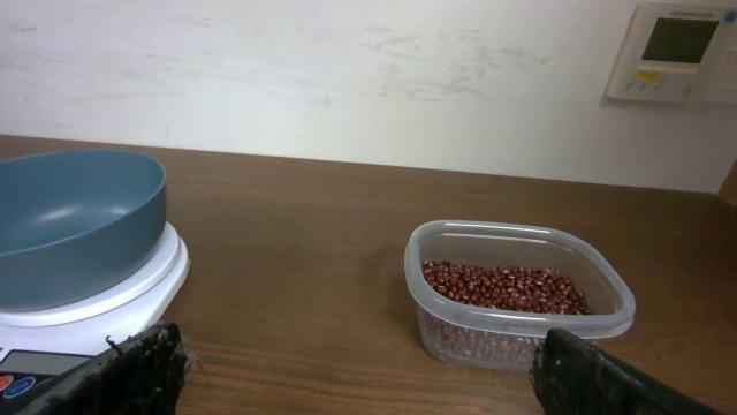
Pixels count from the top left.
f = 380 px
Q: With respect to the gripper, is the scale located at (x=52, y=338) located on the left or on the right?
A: left
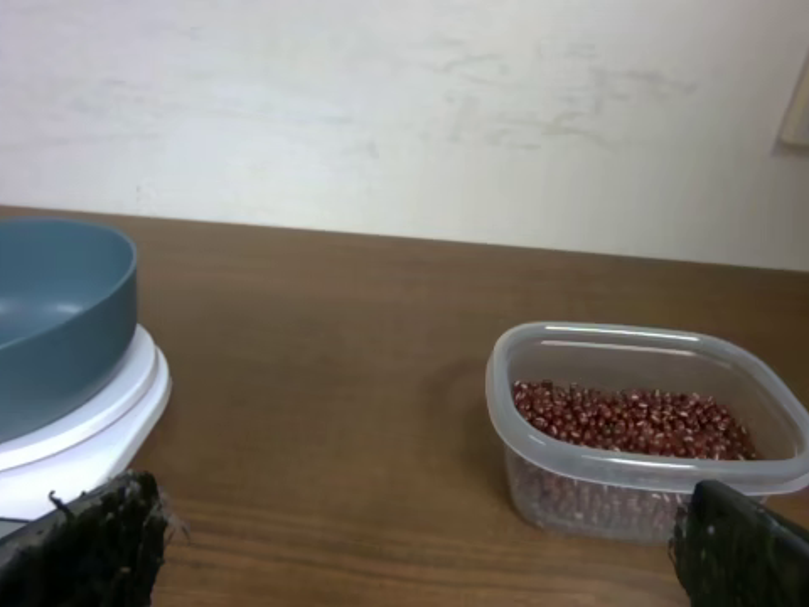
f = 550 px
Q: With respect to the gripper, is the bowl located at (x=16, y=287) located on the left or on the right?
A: left
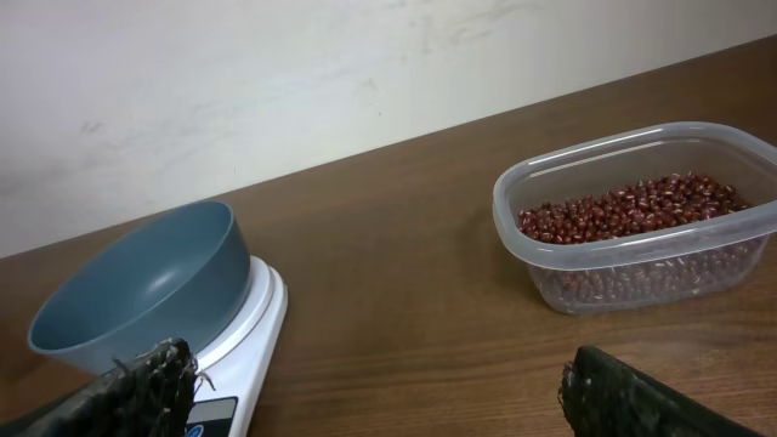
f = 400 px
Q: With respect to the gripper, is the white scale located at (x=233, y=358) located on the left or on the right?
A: left
